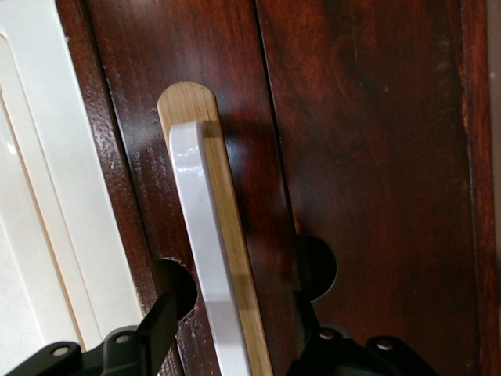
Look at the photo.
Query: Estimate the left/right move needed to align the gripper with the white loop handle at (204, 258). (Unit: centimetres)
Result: left by 0.9
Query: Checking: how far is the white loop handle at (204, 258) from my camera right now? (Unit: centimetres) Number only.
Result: 13.5
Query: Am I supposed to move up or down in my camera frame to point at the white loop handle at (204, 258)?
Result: up
